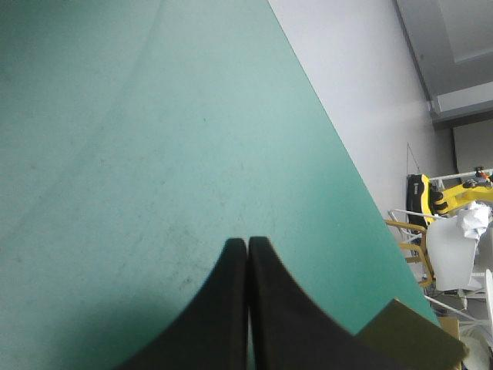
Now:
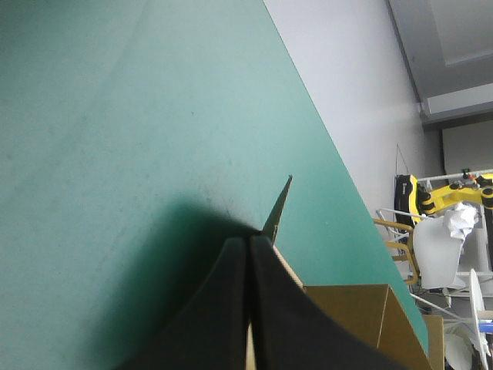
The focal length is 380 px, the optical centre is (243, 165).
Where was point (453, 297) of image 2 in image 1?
[468, 299]
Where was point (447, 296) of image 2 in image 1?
[462, 298]
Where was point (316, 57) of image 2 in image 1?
[323, 58]
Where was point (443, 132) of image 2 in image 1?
[454, 130]
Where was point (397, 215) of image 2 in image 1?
[409, 216]
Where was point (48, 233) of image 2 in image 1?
[71, 240]
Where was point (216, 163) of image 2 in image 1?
[228, 168]
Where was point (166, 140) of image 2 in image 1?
[180, 147]
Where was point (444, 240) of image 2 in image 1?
[457, 240]
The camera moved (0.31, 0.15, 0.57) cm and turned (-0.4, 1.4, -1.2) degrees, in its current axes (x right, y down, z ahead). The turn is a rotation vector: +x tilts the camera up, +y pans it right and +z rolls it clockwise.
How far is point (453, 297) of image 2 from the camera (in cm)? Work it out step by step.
In image 1: (468, 299)
Lens distortion: small
Without the rotation = (468, 299) rotated by (0.4, -1.4, 1.2) degrees = (452, 299)
Shift in y = 299 − 297 = 2 px, too small to triangulate
Depth ≈ 287.6 cm
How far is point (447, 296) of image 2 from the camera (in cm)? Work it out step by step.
In image 1: (462, 298)
Lens distortion: small
Without the rotation = (462, 298) rotated by (0.4, -1.4, 1.2) degrees = (447, 298)
Shift in y = 298 − 296 = 2 px, too small to triangulate
Depth ≈ 286.3 cm
